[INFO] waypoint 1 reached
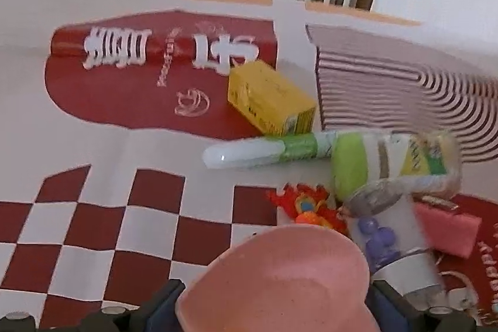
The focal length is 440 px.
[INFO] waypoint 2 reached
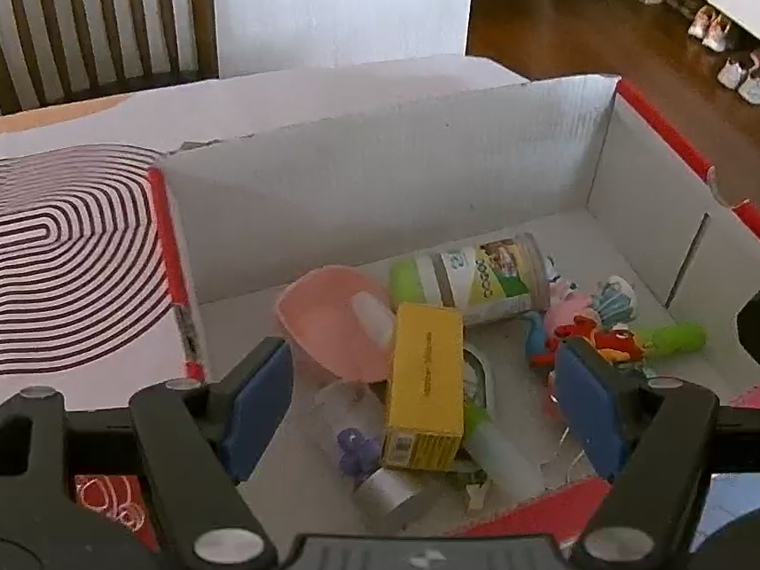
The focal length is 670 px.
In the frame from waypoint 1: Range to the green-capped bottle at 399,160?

~10.2 inches.

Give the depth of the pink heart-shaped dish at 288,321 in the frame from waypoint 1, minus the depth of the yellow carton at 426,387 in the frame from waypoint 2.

-5.4 inches.

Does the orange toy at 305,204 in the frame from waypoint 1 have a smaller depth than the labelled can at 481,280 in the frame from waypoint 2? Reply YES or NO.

YES.

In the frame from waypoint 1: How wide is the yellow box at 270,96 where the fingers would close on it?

~1.7 inches.

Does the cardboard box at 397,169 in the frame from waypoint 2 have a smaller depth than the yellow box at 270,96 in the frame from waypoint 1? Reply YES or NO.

NO.

